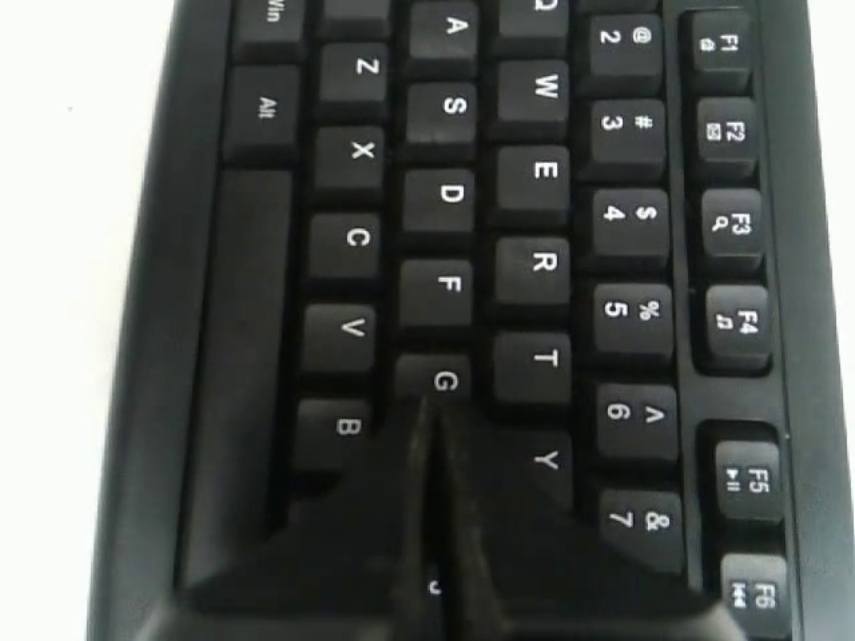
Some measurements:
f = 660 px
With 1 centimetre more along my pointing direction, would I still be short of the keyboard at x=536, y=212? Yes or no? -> yes
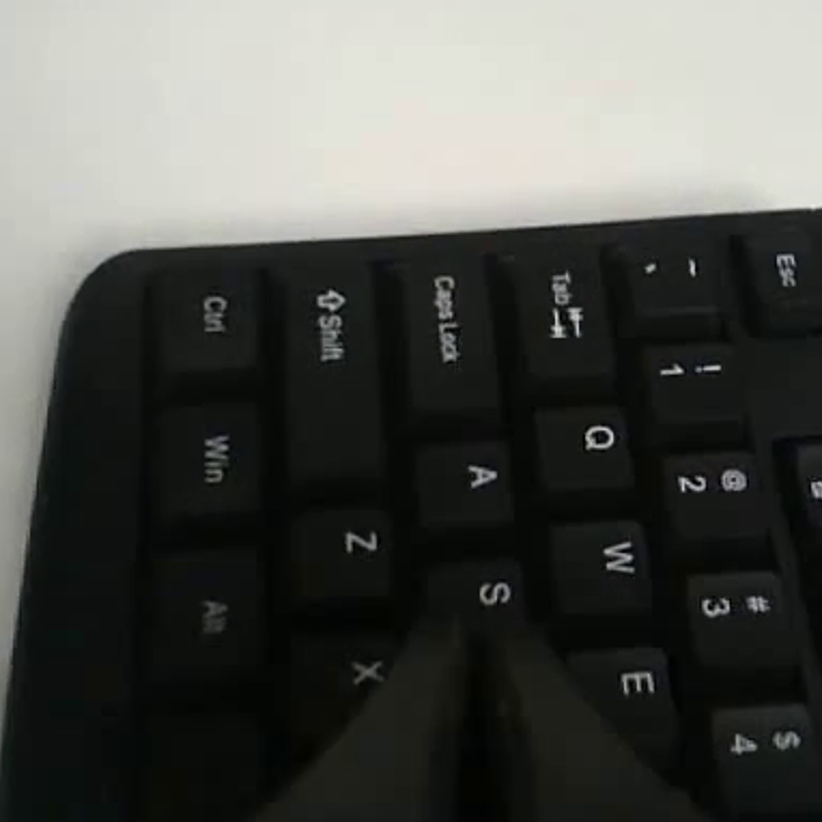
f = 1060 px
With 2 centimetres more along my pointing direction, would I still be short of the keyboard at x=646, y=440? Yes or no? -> yes
